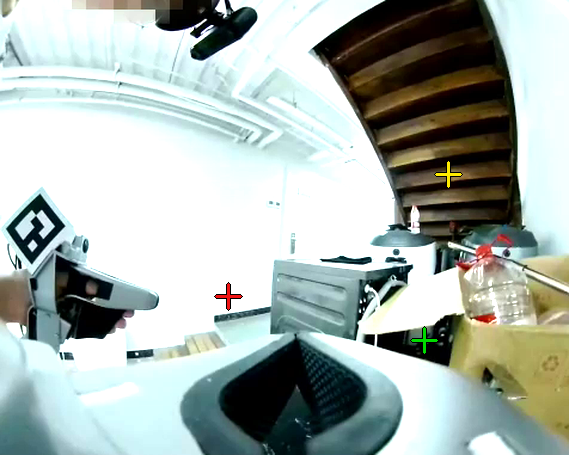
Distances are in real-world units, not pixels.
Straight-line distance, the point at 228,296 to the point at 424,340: 1.98 m.
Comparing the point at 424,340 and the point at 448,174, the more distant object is the point at 448,174.
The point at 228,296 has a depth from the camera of 2.05 m.
